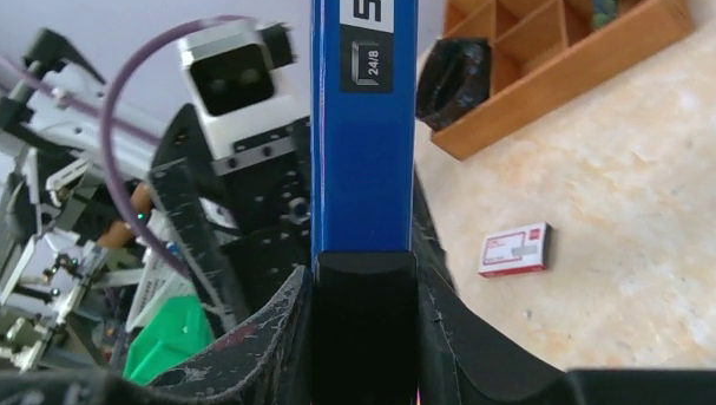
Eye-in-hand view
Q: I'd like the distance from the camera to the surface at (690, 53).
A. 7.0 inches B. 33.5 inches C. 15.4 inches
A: C
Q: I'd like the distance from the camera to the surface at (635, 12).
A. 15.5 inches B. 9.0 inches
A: A
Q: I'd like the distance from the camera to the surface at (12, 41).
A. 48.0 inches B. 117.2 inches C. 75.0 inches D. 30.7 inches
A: D
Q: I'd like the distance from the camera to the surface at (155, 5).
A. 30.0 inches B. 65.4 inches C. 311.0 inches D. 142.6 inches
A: A
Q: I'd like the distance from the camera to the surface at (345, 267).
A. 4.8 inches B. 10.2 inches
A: A
